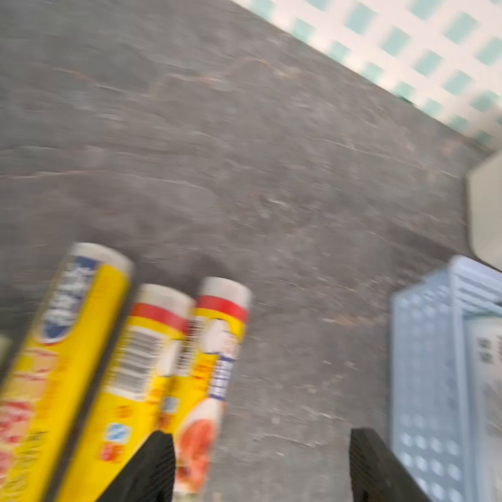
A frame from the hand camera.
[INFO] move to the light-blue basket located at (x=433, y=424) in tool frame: Right 14.2 centimetres / down 12.7 centimetres / forward 11.1 centimetres.
